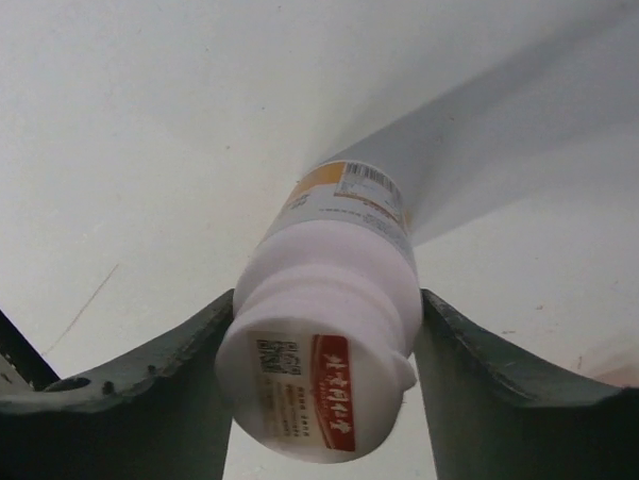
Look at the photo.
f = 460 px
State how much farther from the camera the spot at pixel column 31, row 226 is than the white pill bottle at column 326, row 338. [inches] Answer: approx. 4.9 in
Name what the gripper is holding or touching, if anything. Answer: The gripper appears to be holding a white bottle by its cap end.
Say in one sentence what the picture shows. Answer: The picture shows a white capped bottle between the dark fingers of a gripper, against a pale surface.
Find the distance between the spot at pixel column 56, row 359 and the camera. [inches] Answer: approx. 9.4 in
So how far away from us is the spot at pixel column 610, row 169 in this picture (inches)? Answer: approx. 6.7 in
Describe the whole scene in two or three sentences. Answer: A white plastic bottle with a white cap is seen from above, between two dark gripper fingers. The cap has a sticker with a QR code and a red panel with white Chinese characters, and the bottle's side has a label with a barcode and an orange area. The background is a plain, pale surface with a few small marks and a shadow stretching to the upper right.
